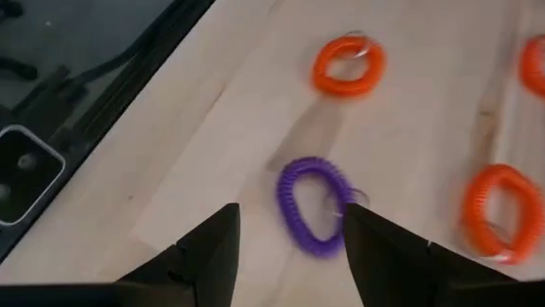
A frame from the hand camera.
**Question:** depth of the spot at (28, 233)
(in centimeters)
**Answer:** 16.9cm

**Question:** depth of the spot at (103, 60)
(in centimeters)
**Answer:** 21.8cm

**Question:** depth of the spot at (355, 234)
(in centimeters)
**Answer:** 9.5cm

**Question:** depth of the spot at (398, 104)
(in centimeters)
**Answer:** 22.0cm

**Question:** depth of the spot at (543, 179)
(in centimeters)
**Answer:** 19.6cm

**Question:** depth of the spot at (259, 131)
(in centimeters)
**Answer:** 20.6cm

